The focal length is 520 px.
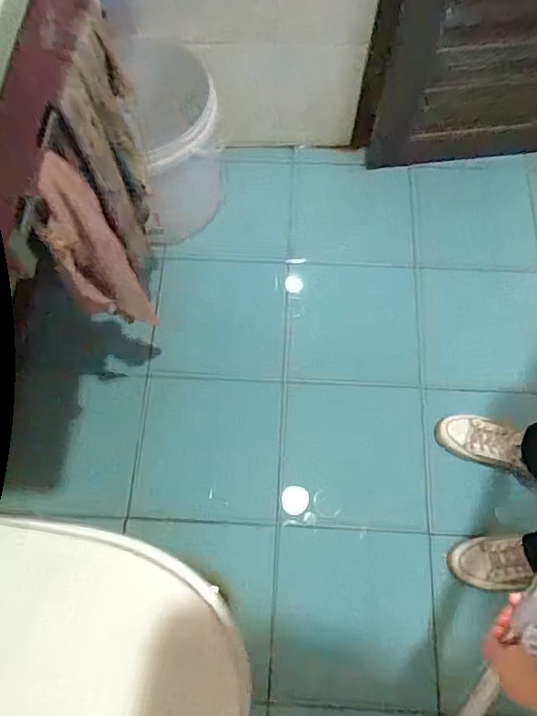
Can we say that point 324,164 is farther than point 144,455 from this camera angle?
Yes

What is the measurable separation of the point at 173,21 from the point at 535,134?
35.26 inches

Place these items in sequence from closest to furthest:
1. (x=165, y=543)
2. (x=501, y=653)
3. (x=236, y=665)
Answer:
(x=501, y=653)
(x=236, y=665)
(x=165, y=543)

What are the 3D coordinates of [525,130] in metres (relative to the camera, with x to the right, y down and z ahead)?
(0.626, -0.555, 1.259)

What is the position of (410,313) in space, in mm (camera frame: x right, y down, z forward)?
(326, -102, 1185)

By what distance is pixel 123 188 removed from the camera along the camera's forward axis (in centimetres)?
84.2

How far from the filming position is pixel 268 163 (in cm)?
128.4

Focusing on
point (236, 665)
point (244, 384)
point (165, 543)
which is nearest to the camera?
point (236, 665)

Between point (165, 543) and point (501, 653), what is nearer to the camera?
point (501, 653)

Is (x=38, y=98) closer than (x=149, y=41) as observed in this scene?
Yes

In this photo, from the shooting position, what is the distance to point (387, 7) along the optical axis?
89.2cm

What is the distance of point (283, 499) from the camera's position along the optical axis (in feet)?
3.46

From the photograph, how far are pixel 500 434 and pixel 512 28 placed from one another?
2.472 feet

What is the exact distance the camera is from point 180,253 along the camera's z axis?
116.7 cm

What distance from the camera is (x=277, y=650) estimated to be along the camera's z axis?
0.94 metres

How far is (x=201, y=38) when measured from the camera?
108.0 centimetres

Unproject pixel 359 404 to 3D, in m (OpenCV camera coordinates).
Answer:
(0.195, 0.099, 1.107)

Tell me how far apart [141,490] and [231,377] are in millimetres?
297

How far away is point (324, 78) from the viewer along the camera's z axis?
48.18 inches

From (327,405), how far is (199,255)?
1.467 ft

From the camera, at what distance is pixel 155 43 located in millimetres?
1091

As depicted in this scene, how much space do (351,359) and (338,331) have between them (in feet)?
0.29

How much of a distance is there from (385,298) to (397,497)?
0.44 m
